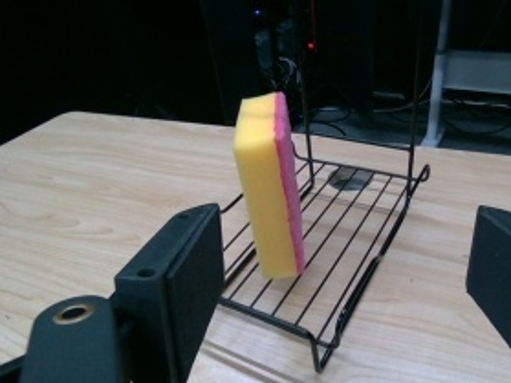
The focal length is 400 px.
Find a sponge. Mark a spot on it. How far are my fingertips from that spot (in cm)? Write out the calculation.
Where the fingertips would meet: at (345, 241), depth: about 11.2 cm
Sponge: at (262, 138), depth: about 22.2 cm
Forward = object depth - fingertip depth = 22.2 - 11.2 = 11.0 cm
Right of the fingertips: about -3.7 cm
Down from the fingertips: about -5.1 cm
Total distance = sqrt(forward^2 + right^2 + down^2) = sqrt(11.0^2 + (-3.7)^2 + (-5.1)^2) = 12.7 cm
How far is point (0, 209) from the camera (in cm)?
46.4
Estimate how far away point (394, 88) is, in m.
1.83
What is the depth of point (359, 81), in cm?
156.8
